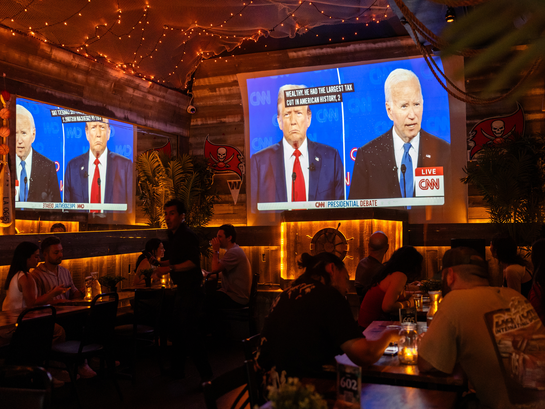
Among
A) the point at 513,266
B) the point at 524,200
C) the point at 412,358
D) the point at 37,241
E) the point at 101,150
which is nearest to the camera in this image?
the point at 412,358

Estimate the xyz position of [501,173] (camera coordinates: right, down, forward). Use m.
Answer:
(3.22, -0.44, 6.72)

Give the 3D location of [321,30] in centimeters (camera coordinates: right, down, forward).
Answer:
(81, -285, 787)

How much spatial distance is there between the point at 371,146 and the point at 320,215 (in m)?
1.79

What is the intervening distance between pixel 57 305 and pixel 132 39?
351 centimetres

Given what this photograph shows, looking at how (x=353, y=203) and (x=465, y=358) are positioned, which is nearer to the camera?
(x=465, y=358)

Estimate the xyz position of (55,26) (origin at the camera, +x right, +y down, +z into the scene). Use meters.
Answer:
(-2.45, -2.01, 5.44)

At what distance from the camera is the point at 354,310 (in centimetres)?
657

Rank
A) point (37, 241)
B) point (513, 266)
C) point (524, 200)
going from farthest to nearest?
1. point (524, 200)
2. point (37, 241)
3. point (513, 266)

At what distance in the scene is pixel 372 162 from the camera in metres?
8.24

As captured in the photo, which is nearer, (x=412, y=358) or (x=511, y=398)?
(x=511, y=398)

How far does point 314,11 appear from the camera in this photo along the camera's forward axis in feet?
18.7

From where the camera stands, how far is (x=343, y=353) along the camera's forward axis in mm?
2585

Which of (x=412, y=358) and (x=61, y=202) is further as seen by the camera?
(x=61, y=202)

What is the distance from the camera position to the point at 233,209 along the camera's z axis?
9.27m

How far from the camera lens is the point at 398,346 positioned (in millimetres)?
2578

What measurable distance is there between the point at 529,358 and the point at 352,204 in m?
6.56

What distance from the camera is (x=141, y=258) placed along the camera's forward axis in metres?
6.43

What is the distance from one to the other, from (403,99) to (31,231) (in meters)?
6.01

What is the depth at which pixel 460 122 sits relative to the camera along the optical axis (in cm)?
772

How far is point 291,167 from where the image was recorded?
877 centimetres

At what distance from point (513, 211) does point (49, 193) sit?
6.61 metres

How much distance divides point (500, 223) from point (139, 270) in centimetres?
505
